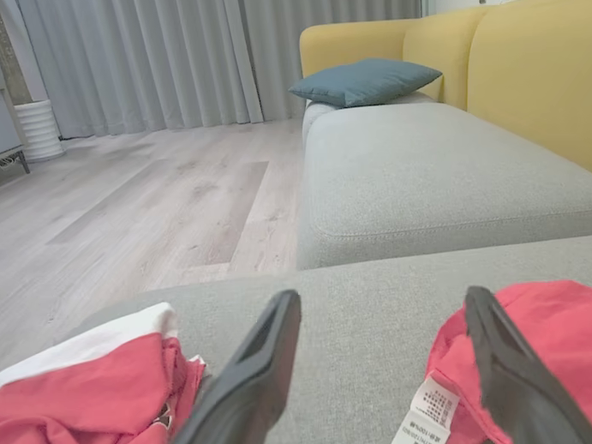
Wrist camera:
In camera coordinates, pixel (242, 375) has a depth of 8 cm.
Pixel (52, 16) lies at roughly 366 cm from the camera.
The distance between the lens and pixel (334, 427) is 25 cm.
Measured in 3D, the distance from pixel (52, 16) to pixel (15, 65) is 76 cm.
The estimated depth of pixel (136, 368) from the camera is 28 cm.
